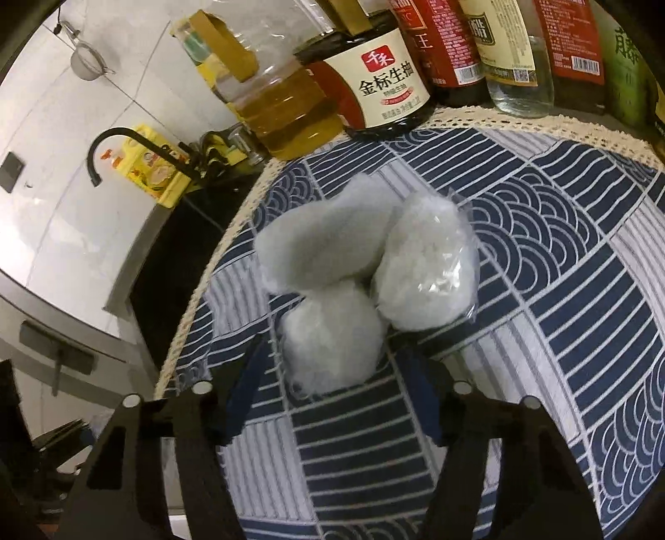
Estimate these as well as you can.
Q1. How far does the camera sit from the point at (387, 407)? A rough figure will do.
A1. 0.11 metres

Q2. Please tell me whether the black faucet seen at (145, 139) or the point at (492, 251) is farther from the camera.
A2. The black faucet seen at (145, 139)

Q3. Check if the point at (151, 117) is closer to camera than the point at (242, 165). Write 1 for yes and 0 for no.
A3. 0

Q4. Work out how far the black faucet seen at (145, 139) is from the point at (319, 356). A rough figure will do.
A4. 0.60 metres

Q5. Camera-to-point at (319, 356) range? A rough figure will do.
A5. 0.10 metres

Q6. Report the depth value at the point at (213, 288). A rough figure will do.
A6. 0.24 metres

